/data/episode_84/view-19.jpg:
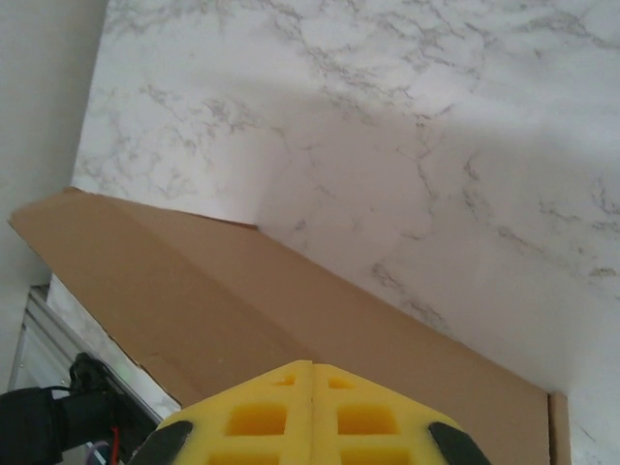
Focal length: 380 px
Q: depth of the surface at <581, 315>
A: 23.0 centimetres
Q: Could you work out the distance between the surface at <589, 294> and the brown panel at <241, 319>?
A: 20.8 centimetres
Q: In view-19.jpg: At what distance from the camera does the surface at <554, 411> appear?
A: 21.2 centimetres
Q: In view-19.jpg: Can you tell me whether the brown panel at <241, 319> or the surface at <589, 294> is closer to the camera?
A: The brown panel at <241, 319>
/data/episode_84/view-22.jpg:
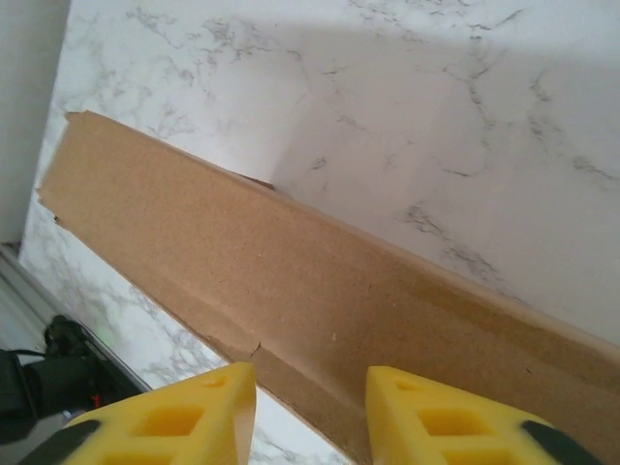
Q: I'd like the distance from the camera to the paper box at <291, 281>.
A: 11.4 centimetres
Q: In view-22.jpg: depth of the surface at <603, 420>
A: 7.6 centimetres
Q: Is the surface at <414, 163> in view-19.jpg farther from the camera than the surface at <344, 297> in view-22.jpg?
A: Yes
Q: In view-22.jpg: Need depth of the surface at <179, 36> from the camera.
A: 39.3 centimetres
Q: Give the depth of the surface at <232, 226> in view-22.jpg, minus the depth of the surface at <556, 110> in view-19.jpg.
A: -11.6 centimetres
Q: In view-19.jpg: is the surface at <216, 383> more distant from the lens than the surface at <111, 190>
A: No
